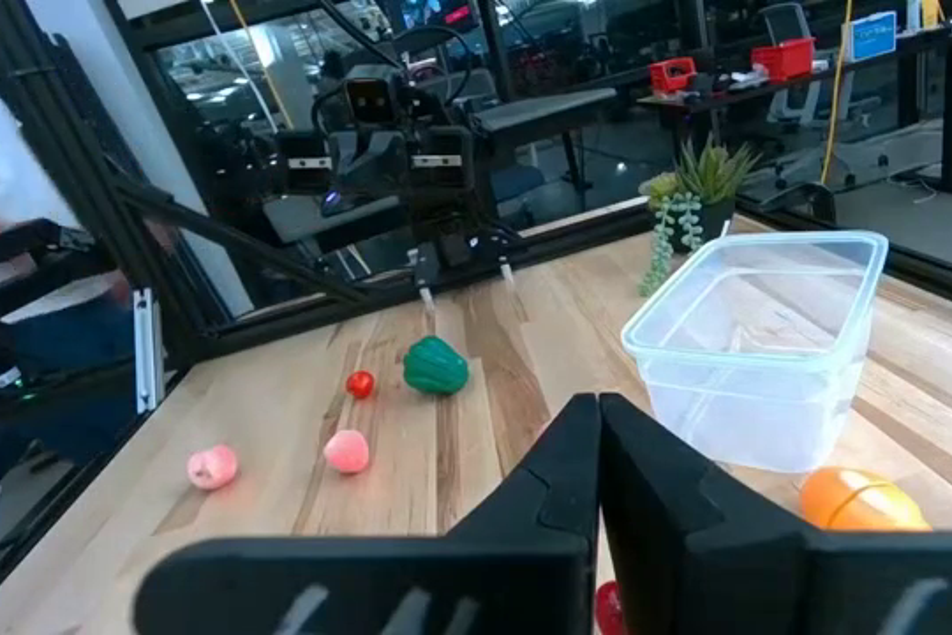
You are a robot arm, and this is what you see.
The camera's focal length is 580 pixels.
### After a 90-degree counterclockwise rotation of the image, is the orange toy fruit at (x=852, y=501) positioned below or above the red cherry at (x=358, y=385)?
Above.

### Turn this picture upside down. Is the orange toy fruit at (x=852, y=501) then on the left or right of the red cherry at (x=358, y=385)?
Left.

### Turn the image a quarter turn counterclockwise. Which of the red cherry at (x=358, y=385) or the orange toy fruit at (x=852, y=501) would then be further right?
The orange toy fruit.

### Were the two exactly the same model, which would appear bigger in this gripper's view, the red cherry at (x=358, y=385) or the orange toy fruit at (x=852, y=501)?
The orange toy fruit.

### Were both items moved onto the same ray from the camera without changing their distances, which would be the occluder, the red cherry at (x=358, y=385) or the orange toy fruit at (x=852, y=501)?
The orange toy fruit.

